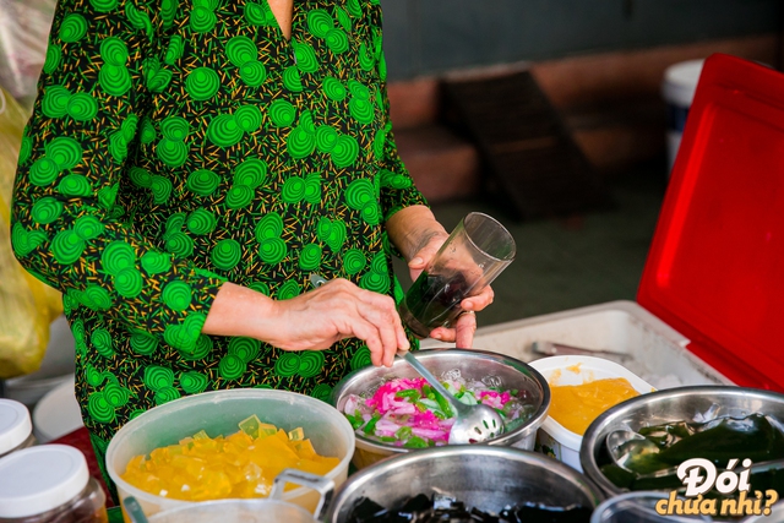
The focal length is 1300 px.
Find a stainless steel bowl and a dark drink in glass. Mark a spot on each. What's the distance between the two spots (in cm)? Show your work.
Stainless steel bowl: at (440, 366), depth ≈ 132.6 cm
Dark drink in glass: at (457, 273), depth ≈ 130.0 cm
Gap in the image plane ≈ 9.7 cm
Depth gap = 132.6 − 130.0 = 2.6 cm
Straight-line distance = √(gap in the image plane² + depth gap²) = √(9.7² + 2.6²) = 10.0 cm
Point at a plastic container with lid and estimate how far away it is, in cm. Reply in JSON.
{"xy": [679, 101], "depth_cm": 341.3}
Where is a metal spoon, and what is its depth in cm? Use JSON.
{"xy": [463, 413], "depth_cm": 120.6}
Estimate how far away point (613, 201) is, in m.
3.64
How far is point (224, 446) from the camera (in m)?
1.19
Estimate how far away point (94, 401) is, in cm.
132.9
